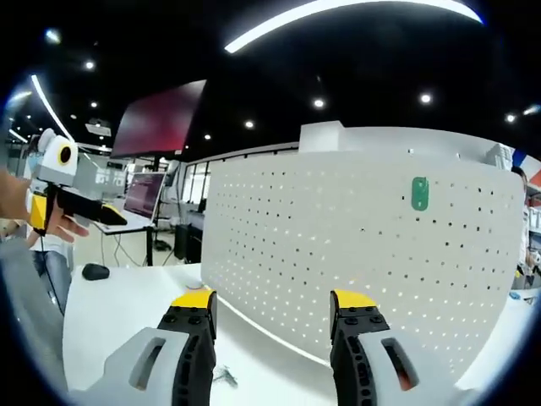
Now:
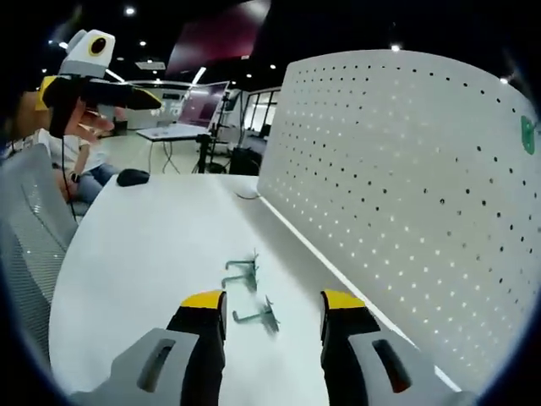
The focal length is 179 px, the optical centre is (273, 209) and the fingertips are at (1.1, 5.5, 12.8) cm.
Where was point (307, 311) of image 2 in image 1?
[264, 375]
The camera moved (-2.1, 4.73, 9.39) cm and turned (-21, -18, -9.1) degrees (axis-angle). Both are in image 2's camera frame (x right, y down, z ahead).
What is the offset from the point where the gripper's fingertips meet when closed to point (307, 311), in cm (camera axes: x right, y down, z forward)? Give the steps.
In image 1: (264, 375)
Lens distortion: too large to triangulate
Depth ~ 19.1 cm
Right of the camera ~ 4.2 cm
Down from the camera ~ 12.5 cm
Offset = (right, down, depth) - fingertips = (4.2, 12.5, 19.1) - (1.1, 5.5, 12.8) = (3.1, 7.0, 6.3) cm
Between the fingers? no
